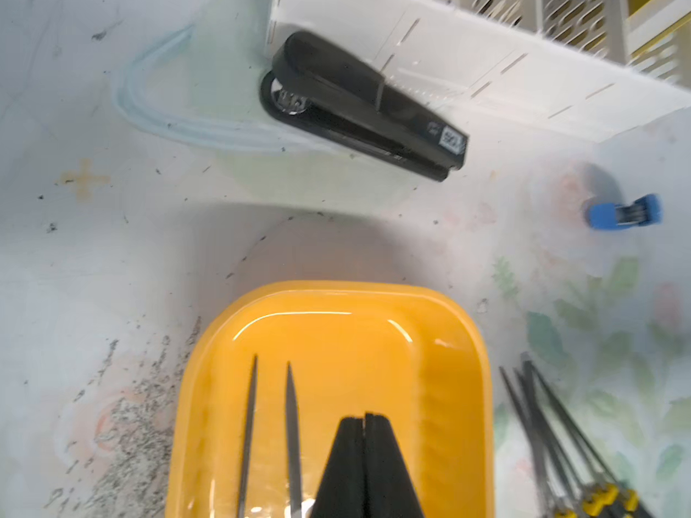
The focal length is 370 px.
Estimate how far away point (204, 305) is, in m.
0.229
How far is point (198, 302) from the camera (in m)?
0.228
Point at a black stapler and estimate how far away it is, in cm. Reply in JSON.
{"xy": [325, 94], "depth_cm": 22.2}
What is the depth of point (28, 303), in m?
0.200
